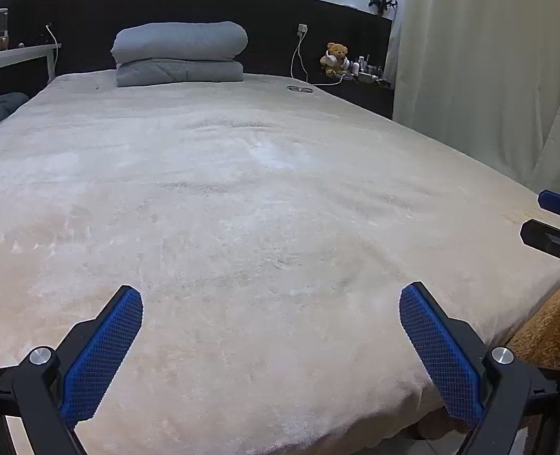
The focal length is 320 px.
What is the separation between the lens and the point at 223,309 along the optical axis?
30.6cm

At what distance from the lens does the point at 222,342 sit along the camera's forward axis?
275mm

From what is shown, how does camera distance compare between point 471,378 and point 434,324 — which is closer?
point 471,378

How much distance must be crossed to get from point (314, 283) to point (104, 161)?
16.76 inches

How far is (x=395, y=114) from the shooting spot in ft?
6.806

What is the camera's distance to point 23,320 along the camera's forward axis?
0.227m

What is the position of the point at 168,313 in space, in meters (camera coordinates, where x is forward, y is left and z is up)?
(0.288, 0.104, -0.083)

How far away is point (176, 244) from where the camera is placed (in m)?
0.369

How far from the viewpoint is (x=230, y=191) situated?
1.567 feet

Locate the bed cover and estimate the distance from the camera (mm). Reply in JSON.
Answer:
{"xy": [230, 218], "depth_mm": 424}

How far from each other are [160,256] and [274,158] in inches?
13.26

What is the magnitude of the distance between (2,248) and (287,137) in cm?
62.6

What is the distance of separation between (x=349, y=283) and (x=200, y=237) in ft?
0.605

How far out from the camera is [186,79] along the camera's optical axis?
1383 millimetres

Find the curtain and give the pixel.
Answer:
(534,24)

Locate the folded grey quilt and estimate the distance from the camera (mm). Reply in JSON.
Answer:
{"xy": [180, 53], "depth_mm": 1339}

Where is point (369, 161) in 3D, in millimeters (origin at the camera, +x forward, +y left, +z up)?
(710, -204, 150)

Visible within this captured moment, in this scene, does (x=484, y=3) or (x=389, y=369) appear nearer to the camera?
(x=389, y=369)

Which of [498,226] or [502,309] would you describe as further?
[498,226]

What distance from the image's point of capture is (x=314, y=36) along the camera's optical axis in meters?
1.963
